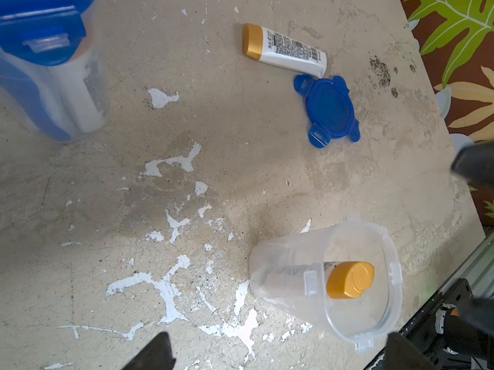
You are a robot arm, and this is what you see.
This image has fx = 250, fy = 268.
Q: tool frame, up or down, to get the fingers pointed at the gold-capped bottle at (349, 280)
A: down
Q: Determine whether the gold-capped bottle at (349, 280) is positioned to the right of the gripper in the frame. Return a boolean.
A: true
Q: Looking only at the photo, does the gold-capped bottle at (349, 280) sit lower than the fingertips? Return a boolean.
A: false
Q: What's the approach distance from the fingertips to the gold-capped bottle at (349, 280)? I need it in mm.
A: 86 millimeters
